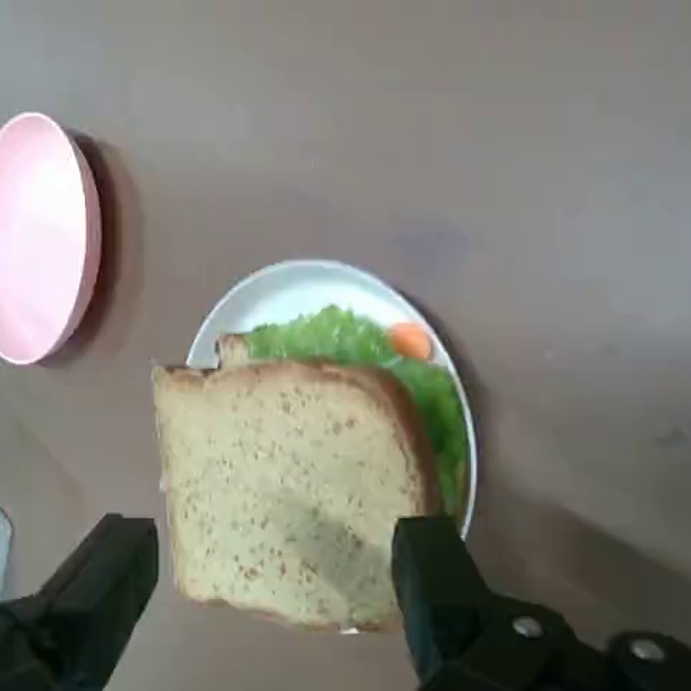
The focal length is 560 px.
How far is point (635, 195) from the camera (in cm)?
20.7
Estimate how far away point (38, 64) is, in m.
0.475
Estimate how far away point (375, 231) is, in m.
0.276
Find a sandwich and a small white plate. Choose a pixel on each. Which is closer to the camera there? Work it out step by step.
Sandwich: pixel (288, 481), depth: about 22.8 cm
Small white plate: pixel (279, 288), depth: about 29.7 cm
Compare the depths: 22.8 < 29.7
Answer: sandwich
